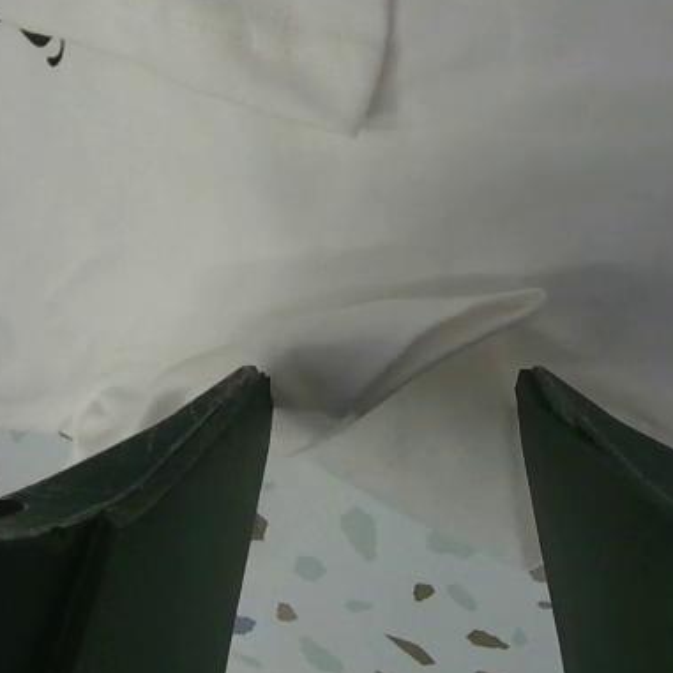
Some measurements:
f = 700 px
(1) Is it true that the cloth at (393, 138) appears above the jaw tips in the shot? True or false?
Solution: True.
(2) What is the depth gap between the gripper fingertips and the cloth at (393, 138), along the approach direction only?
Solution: The cloth at (393, 138): 45 mm.
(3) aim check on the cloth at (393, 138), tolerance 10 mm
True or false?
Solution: False.
